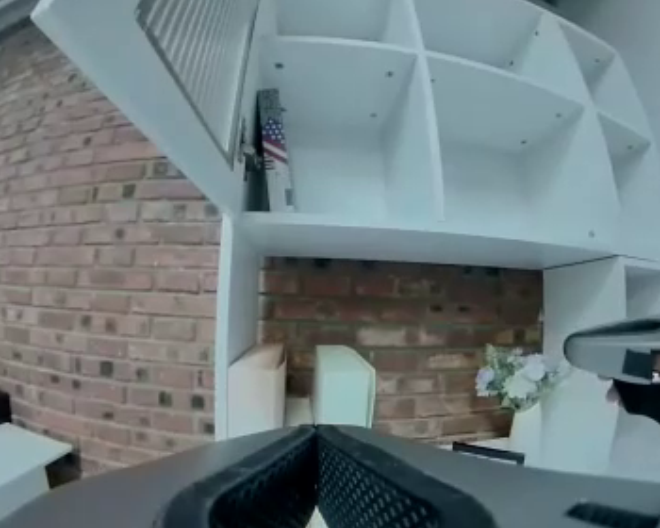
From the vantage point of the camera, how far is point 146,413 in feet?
1.880

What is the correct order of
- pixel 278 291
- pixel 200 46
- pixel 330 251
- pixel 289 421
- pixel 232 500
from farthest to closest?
1. pixel 278 291
2. pixel 330 251
3. pixel 289 421
4. pixel 200 46
5. pixel 232 500

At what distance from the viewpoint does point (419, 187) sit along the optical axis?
0.431m

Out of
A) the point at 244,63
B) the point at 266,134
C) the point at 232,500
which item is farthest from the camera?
the point at 266,134

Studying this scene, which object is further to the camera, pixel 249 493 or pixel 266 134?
pixel 266 134

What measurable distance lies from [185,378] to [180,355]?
0.185 feet

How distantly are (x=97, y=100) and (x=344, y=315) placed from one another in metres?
0.993

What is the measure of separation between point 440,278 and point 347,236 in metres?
0.363

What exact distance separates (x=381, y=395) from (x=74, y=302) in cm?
83.2

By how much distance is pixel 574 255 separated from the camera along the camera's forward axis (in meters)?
0.463

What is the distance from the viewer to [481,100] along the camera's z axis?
0.522 meters

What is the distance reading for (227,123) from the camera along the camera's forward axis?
0.968 ft

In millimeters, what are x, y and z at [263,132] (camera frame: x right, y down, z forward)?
(-107, -216, 441)

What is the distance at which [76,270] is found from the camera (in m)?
0.603

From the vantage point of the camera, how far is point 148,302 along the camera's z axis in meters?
0.615

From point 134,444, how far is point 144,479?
778 mm

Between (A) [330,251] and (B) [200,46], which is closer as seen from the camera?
(B) [200,46]

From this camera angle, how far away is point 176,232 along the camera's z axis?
2.117ft

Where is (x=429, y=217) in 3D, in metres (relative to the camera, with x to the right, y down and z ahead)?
(0.137, -0.065, 0.387)

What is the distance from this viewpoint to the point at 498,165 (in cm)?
68.3

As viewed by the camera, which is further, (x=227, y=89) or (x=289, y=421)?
(x=289, y=421)

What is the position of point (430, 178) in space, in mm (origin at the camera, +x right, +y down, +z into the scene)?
(142, -122, 388)

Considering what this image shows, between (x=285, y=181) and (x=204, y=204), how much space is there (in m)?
0.333
